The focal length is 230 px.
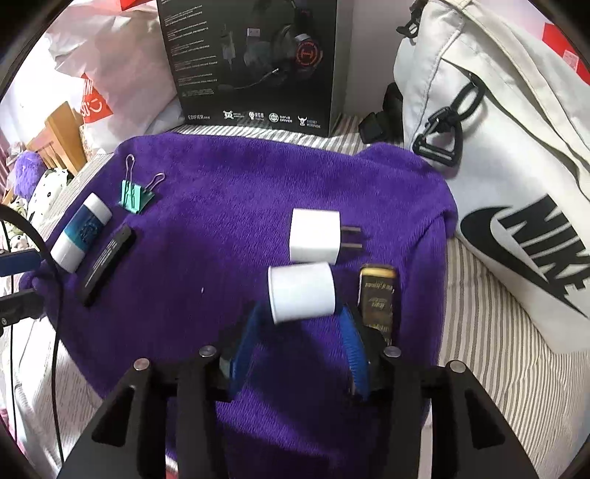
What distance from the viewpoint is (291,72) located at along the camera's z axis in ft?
0.571

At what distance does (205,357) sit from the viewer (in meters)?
0.070

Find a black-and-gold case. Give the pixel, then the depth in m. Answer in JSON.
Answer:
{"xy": [378, 299], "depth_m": 0.120}

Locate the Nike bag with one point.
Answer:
[516, 184]

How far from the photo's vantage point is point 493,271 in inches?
5.15

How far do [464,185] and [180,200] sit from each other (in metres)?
0.222

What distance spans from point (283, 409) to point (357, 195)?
14.6cm

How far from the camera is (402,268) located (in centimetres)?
13.3

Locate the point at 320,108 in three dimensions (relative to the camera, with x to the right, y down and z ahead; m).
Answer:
(0.021, -0.149, 0.203)

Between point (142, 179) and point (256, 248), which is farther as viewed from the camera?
point (142, 179)

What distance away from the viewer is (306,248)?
0.411 ft

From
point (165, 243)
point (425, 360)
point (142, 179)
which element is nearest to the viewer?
point (425, 360)

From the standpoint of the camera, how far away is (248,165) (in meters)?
0.176

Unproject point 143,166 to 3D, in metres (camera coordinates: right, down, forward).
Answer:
(-0.176, -0.095, 0.197)

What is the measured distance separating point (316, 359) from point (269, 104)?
248 mm

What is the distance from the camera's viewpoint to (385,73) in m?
0.205

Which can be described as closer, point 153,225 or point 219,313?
point 219,313

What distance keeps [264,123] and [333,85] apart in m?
0.097

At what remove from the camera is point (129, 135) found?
0.228 m
